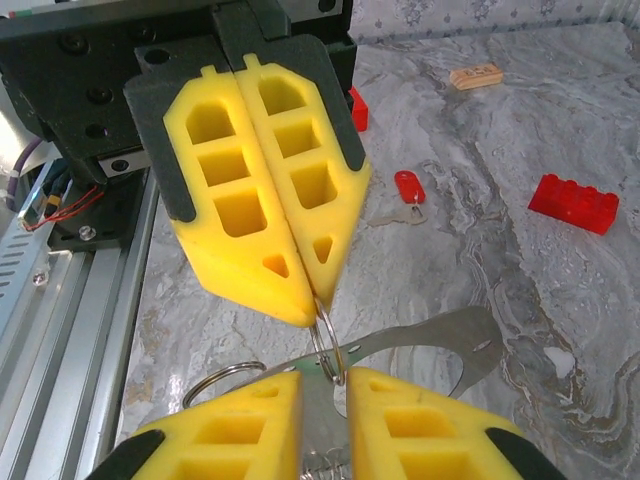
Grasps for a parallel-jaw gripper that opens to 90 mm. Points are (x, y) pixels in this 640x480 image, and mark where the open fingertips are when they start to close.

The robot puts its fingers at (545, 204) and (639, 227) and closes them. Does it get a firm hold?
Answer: No

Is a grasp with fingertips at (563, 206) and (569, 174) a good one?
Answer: No

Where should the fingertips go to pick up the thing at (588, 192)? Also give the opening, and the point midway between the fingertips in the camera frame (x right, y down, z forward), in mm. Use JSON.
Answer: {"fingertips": [[524, 193], [617, 223]], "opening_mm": 77, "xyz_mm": [222, -29, 347]}

